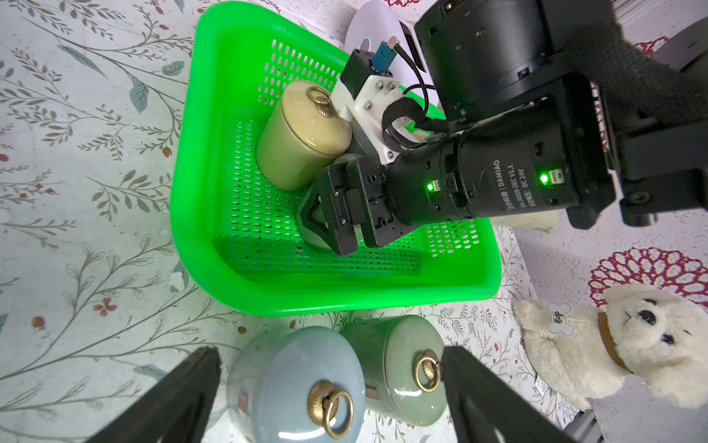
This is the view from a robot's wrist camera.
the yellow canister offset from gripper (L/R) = 2.7 centimeters left.
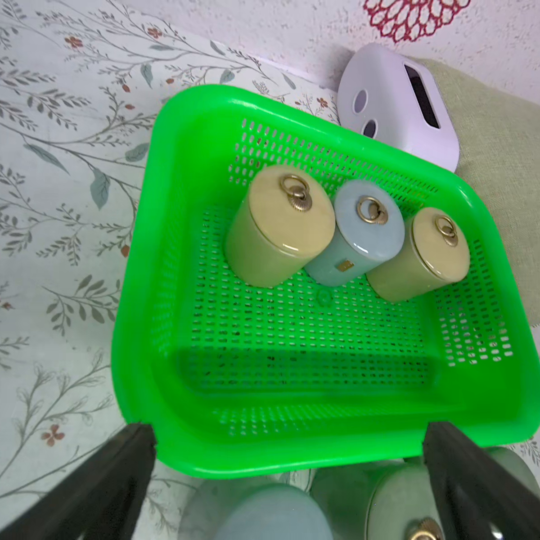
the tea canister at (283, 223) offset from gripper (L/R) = 1.0 centimeters left.
